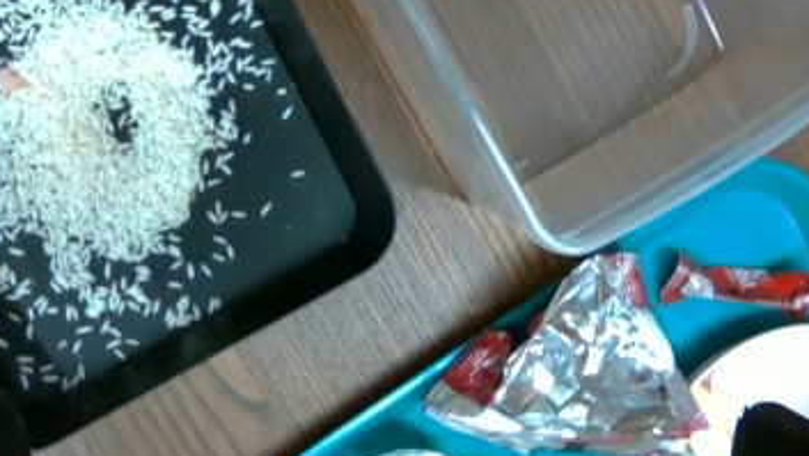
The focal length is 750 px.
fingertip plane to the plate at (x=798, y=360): 8.7 inches
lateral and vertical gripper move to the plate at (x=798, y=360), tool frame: Right 8.3 inches, down 7.0 inches
